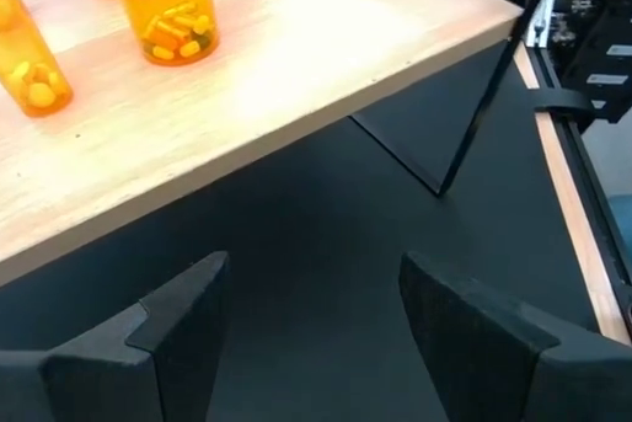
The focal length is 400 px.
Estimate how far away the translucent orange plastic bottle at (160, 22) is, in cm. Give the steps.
Actual size ≈ 3.8 cm
Edges: (130, 22), (215, 22)
Size in pixels = 215 - 130 = 85 px
Depth = focal length · actual size / size in pixels = 400 · 3.8 / 85 = 17.9 cm
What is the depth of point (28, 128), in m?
0.17
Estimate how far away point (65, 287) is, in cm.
28.6
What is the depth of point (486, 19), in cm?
19.7
